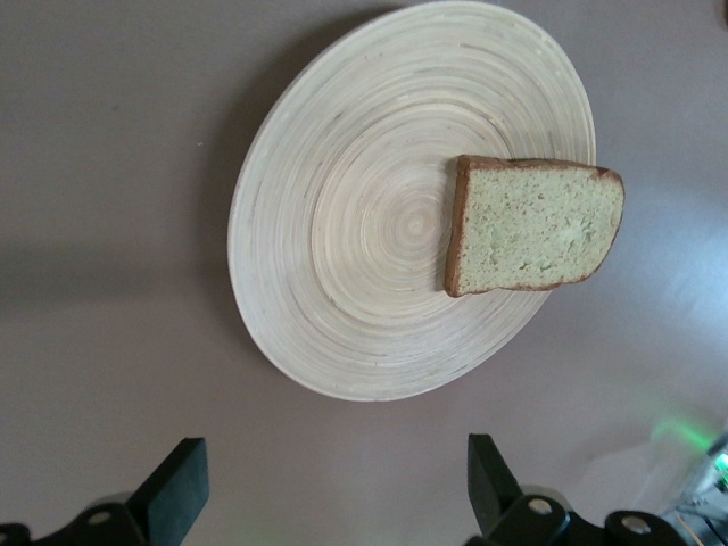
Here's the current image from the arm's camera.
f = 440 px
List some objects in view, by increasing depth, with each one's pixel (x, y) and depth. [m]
- round wooden plate: [340, 216], 0.316 m
- bread slice: [526, 224], 0.355 m

